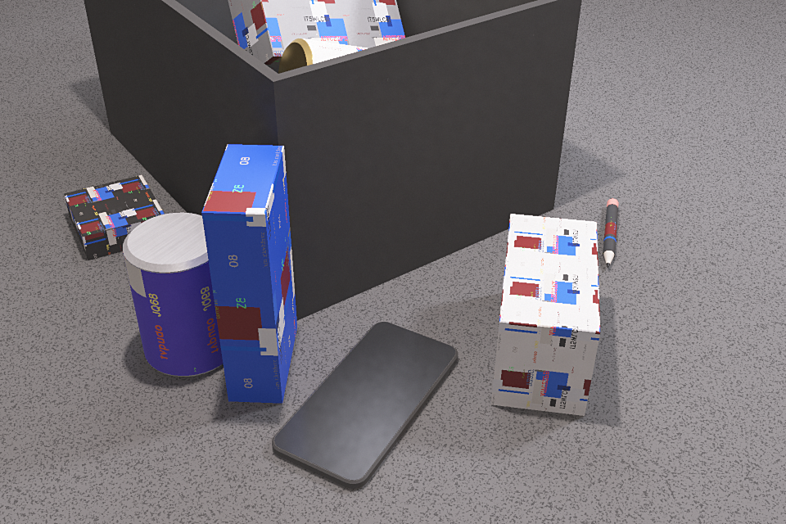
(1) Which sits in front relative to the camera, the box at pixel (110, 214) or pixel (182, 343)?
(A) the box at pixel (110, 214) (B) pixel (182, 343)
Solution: B
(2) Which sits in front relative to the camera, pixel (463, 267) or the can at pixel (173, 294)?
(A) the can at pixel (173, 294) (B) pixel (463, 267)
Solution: A
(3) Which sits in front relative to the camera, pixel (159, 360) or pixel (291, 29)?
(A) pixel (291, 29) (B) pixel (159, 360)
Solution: B
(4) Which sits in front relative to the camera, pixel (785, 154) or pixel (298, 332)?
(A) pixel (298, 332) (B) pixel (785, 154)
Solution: A
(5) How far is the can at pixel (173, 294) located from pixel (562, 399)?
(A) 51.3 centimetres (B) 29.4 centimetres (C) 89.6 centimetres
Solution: B
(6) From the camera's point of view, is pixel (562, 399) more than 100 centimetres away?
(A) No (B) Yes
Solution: A
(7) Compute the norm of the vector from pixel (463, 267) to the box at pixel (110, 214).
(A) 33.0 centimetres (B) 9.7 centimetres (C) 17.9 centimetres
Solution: A
